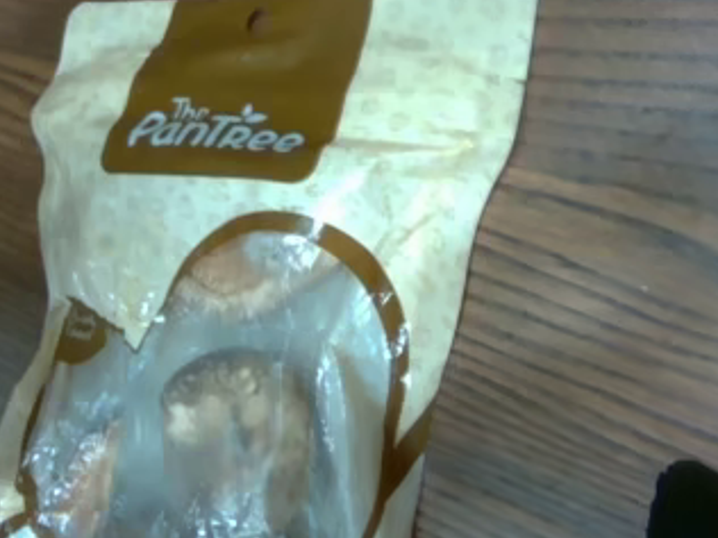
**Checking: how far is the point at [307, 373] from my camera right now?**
7.4 inches

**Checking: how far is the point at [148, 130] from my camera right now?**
8.0 inches

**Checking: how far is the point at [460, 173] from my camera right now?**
7.1 inches

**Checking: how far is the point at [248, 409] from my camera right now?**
7.4 inches

